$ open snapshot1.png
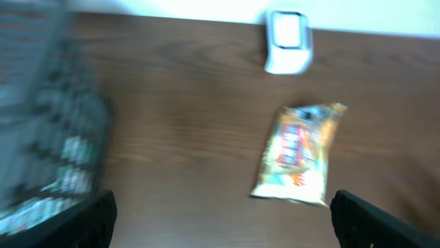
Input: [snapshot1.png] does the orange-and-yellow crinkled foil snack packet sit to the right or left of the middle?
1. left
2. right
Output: 2
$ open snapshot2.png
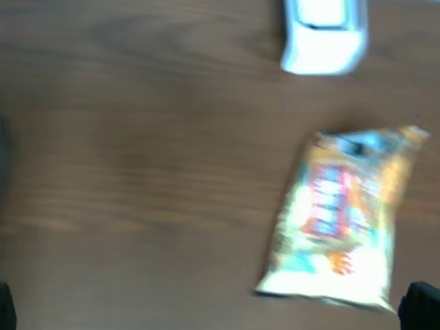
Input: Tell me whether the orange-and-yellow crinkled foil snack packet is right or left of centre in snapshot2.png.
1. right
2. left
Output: 1
